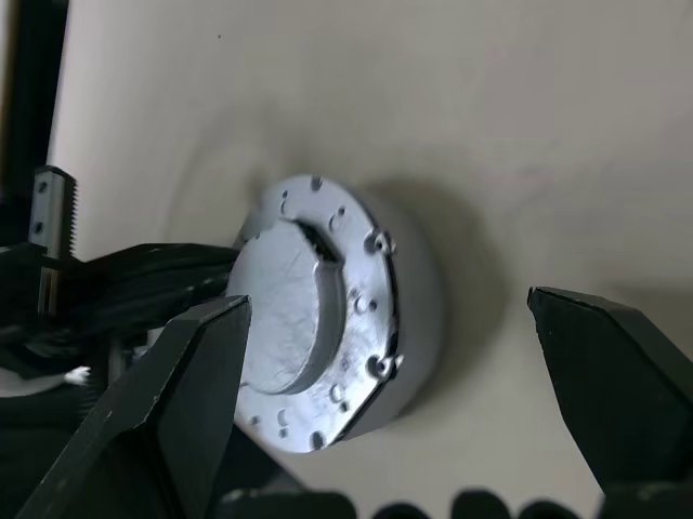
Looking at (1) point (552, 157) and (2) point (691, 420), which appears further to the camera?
(1) point (552, 157)

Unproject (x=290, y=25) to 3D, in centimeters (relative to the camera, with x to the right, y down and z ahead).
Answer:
(-2.6, -11.8, 21.2)

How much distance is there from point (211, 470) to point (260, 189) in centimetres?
16.6

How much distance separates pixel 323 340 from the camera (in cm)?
12.9

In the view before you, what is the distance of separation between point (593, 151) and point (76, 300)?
7.25 inches

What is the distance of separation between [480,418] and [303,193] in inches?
3.69

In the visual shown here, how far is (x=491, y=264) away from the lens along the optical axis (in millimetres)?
135

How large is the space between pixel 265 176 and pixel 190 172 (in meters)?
0.082

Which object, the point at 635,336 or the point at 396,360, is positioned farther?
the point at 396,360

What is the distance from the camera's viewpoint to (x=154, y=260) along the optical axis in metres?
0.164

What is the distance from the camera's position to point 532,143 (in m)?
0.128

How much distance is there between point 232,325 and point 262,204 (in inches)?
3.22

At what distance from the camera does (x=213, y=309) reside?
8.6 centimetres

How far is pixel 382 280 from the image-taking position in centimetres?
12.2

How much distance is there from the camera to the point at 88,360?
17.3cm

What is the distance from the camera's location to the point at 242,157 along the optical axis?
23.5 centimetres

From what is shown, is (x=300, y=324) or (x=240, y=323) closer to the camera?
(x=240, y=323)

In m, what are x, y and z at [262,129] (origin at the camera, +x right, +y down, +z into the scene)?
(-0.042, -0.068, 0.223)

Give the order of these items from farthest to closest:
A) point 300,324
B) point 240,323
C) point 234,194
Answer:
point 234,194, point 300,324, point 240,323

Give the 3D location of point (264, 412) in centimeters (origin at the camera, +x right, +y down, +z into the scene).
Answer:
(-2.7, 5.5, 15.0)

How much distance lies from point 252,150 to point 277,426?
144mm

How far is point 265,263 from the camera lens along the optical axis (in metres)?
0.145

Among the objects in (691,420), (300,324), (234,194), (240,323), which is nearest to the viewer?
(691,420)
